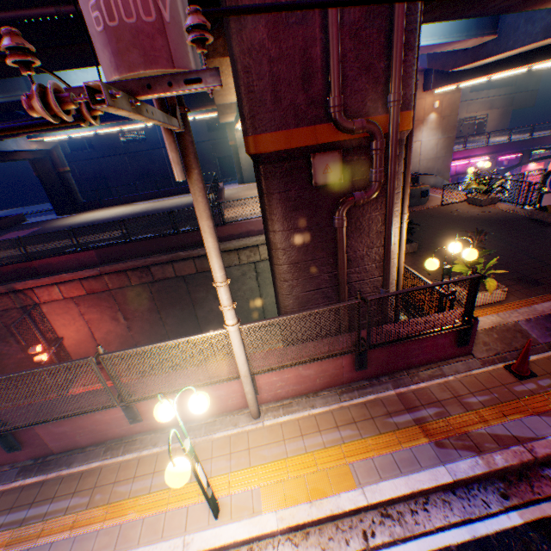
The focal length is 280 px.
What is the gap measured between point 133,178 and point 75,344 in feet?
110

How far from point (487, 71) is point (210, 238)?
20715mm

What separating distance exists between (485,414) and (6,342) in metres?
21.8

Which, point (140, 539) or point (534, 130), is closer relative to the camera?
point (140, 539)

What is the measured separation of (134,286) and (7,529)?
11962mm

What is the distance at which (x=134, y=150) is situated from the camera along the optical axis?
40.7m

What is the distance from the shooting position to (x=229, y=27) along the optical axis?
4438 millimetres

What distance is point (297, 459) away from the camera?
15.8ft

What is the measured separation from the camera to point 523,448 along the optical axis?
4.46 metres

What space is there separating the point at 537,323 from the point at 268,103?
7.86 metres

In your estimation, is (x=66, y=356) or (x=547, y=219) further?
(x=66, y=356)

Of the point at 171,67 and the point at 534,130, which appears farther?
the point at 534,130

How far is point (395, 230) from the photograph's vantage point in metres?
6.35

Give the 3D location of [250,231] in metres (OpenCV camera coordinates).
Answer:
(-1.36, -2.46, 15.26)

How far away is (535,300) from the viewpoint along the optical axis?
738 cm

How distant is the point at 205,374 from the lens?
503 centimetres

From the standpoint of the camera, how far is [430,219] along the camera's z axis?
14.1 meters

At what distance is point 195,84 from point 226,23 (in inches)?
167

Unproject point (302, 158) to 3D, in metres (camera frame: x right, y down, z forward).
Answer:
(0.52, -2.25, 5.32)

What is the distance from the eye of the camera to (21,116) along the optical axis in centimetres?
2052

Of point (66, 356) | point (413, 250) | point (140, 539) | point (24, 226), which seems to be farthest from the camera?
point (24, 226)

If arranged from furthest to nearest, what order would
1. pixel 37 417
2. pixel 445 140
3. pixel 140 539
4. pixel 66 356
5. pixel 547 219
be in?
pixel 445 140 > pixel 66 356 > pixel 547 219 > pixel 37 417 > pixel 140 539

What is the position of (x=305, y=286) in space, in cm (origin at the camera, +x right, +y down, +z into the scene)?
(71, 26, 654)
